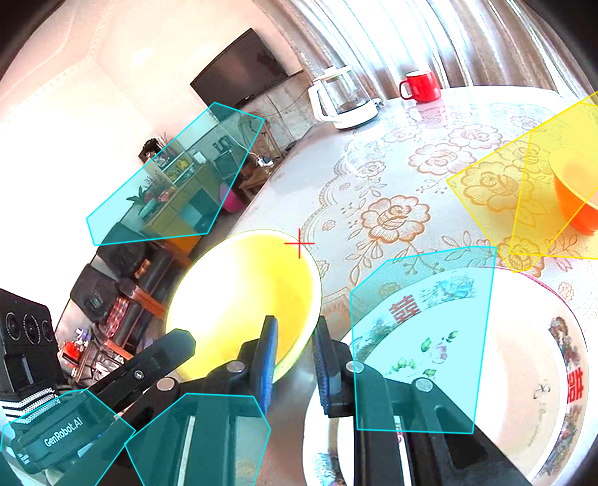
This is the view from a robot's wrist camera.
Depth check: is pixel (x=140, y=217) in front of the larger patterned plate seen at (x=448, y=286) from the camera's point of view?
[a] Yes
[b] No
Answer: [b] No
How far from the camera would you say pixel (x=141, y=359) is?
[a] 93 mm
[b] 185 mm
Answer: [a] 93 mm
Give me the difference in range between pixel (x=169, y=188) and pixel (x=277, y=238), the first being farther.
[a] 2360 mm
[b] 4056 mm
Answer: [a] 2360 mm
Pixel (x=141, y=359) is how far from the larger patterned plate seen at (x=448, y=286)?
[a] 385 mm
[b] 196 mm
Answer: [b] 196 mm
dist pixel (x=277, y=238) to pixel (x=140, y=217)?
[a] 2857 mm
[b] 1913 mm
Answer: [a] 2857 mm
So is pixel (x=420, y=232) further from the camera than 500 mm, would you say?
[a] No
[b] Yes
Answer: [a] No
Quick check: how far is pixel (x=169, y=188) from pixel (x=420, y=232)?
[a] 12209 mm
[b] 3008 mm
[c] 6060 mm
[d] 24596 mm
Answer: [b] 3008 mm
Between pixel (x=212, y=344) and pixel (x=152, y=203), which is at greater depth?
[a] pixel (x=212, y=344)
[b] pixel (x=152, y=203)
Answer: [b] pixel (x=152, y=203)
